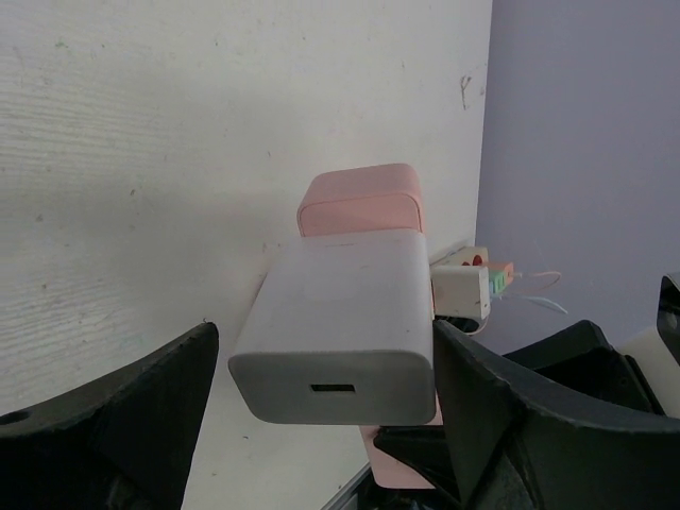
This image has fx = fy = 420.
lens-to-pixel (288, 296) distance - 14.1 centimetres.
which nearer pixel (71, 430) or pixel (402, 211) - Pixel (71, 430).
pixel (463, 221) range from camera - 61.9 centimetres.
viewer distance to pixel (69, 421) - 6.9 centimetres.
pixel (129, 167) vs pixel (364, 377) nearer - Pixel (364, 377).
